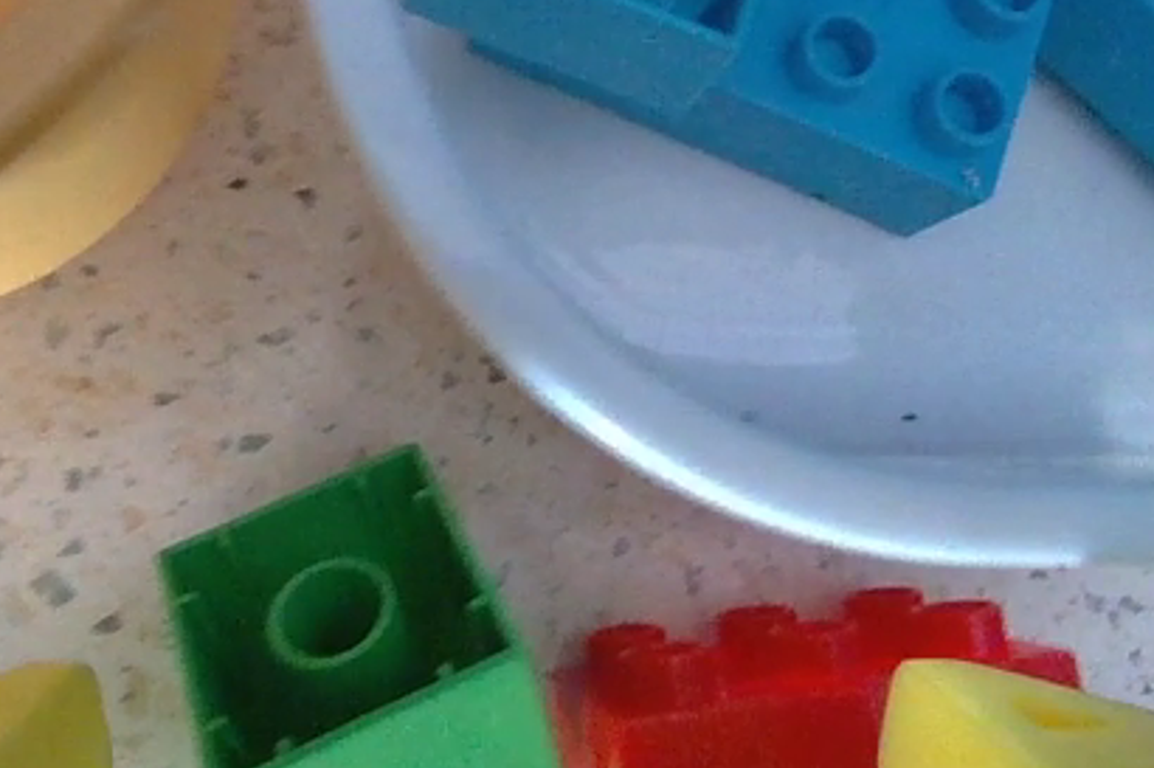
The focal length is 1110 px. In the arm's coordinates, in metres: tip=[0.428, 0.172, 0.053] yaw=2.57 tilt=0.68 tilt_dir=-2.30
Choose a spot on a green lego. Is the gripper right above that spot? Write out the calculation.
Green lego: at (395, 699)
Going straight down, the gripper lands at: (482, 706)
Gap right in the picture ≈ -0.008 m
Gap up in the picture ≈ 0.000 m
Picture right, in the arm's axes = (cos(yaw), sin(yaw)) = (cos(2.57), sin(2.57)) = (-0.841, 0.541)
Picture up, in the arm's axes = (-sin(yaw), cos(yaw)) = (-0.541, -0.841)
Move = gap right · picture right + gap up · picture up = -0.008 · (-0.841, 0.541) + 0.000 · (-0.541, -0.841) = (0.007, -0.004) m
New position = tip + move = (0.428, 0.172) + (0.007, -0.004) = (0.435, 0.168) m
Distance to move = √(0.007² + (-0.004)²) = 0.008 m
Lined up (within 0.02 m)? 0.008 < 0.02, so yes
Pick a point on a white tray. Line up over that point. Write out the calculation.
White tray: at (1065, 375)
Going straight down, the gripper lands at: (482, 706)
Gap right in the picture ≈ 0.082 m
Gap up in the picture ≈ 0.036 m
Picture right, in the arm's axes = (cos(yaw), sin(yaw)) = (cos(2.57), sin(2.57)) = (-0.841, 0.541)
Picture up, in the arm's axes = (-sin(yaw), cos(yaw)) = (-0.541, -0.841)
Move = gap right · picture right + gap up · picture up = 0.082 · (-0.841, 0.541) + 0.036 · (-0.541, -0.841) = (-0.088, 0.014) m
New position = tip + move = (0.428, 0.172) + (-0.088, 0.014) = (0.340, 0.186) m
Distance to move = √((-0.088)² + 0.014²) = 0.089 m
Lined up before moving (within 0.02 m)? 0.089 ≥ 0.02, so no
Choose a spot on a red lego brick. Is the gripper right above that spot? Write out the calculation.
Red lego brick: at (719, 760)
Going straight down, the gripper lands at: (482, 706)
Gap right in the picture ≈ 0.025 m
Gap up in the picture ≈ -0.008 m
Picture right, in the arm's axes = (cos(yaw), sin(yaw)) = (cos(2.57), sin(2.57)) = (-0.841, 0.541)
Picture up, in the arm's axes = (-sin(yaw), cos(yaw)) = (-0.541, -0.841)
Move = gap right · picture right + gap up · picture up = 0.025 · (-0.841, 0.541) + (-0.008) · (-0.541, -0.841) = (-0.017, 0.020) m
New position = tip + move = (0.428, 0.172) + (-0.017, 0.020) = (0.411, 0.192) m
Distance to move = √((-0.017)² + 0.020²) = 0.026 m
Lined up (within 0.02 m)? 0.026 ≥ 0.02, so no
